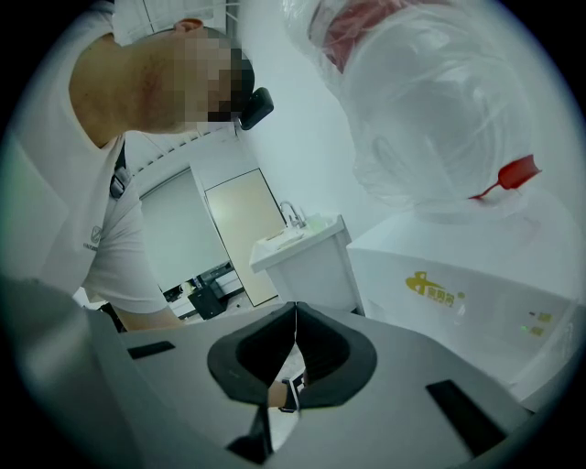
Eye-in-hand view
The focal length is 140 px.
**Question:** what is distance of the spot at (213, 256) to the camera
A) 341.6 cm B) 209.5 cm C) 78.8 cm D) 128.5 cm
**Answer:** B

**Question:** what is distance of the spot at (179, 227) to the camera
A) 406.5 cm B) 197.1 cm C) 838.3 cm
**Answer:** B

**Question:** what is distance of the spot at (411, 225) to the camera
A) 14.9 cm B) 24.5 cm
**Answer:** A

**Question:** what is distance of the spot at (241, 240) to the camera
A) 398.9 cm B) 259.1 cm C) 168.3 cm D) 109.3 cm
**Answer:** C

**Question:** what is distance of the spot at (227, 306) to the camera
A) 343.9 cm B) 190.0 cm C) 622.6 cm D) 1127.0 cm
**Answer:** B

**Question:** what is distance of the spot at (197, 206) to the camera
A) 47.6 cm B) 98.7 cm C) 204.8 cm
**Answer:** C

